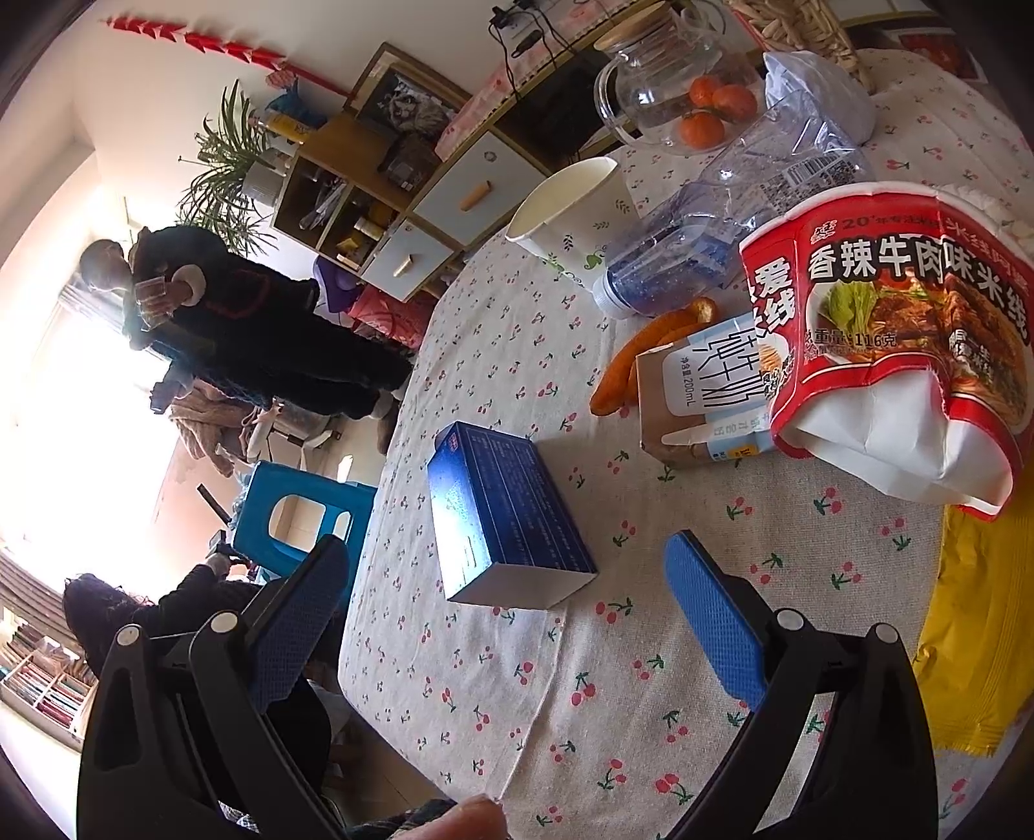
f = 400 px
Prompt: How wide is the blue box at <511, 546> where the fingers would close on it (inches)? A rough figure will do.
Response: Probably around 3 inches.

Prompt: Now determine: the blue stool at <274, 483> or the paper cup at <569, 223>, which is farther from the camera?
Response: Probably the blue stool.

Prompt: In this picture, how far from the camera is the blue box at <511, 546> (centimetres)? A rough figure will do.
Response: The camera is 17 centimetres from the blue box at <511, 546>.

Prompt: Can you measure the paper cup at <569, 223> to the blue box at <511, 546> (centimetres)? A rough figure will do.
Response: About 18 centimetres apart.

